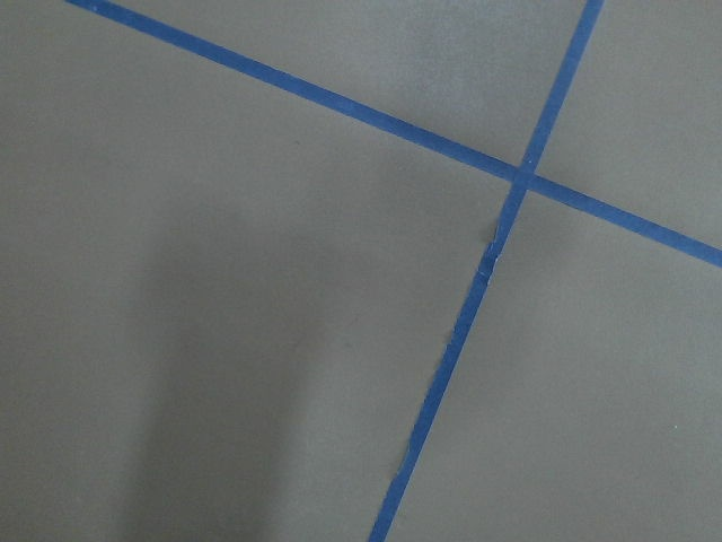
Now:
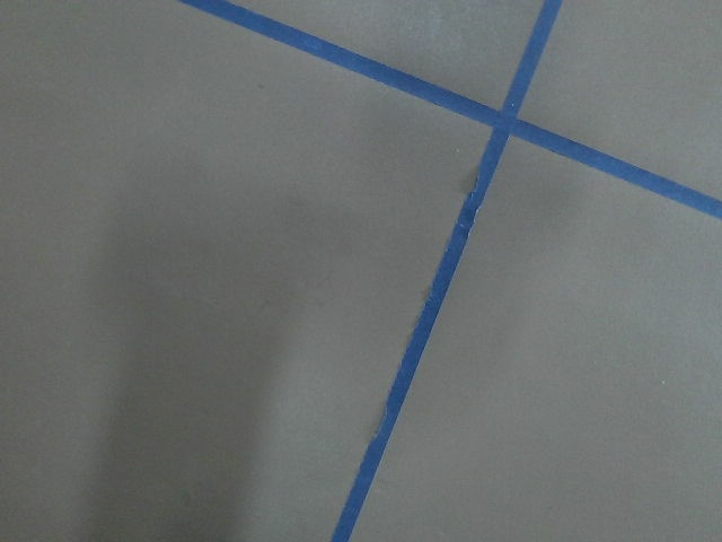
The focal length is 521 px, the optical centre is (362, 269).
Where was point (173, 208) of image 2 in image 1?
[213, 253]
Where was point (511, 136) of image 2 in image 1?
[529, 190]
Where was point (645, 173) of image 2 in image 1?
[656, 226]
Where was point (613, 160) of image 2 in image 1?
[625, 214]
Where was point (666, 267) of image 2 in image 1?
[677, 315]
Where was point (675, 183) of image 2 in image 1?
[684, 236]
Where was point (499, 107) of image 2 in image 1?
[517, 164]
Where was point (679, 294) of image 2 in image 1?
[690, 341]
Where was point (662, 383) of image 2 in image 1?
[675, 427]
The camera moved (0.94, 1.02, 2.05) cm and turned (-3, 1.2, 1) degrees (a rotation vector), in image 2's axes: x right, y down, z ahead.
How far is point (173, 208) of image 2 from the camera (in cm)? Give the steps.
In image 1: (213, 253)
Lens distortion: small
Without the rotation = (213, 253) rotated by (3, -1.2, -1) degrees = (200, 228)
Disparity in x = 200 − 173 = 27 px
Pixels from centre = 200 − 362 = -162 px
Depth = (focal length × move right − pixels from centre × move ahead) / disparity = (521 × 0.94 − (-162) × 2.05) / 27 = (489.74 − (-332.1)) / 27 = 821.84 / 27 = 30.4 cm
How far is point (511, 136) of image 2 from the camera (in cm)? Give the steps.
In image 1: (529, 190)
Lens distortion: small
Without the rotation = (529, 190) rotated by (3, -1.2, -1) degrees = (517, 160)
Disparity in y = 160 − 136 = 24 px
Pixels from centre = 160 − 269 = -109 px
Depth = (focal length × move down − pixels from centre × move ahead) / disparity = (521 × 1.02 − (-109) × 2.05) / 24 = (531.42 − (-223.45)) / 24 = 754.87 / 24 = 31.5 cm
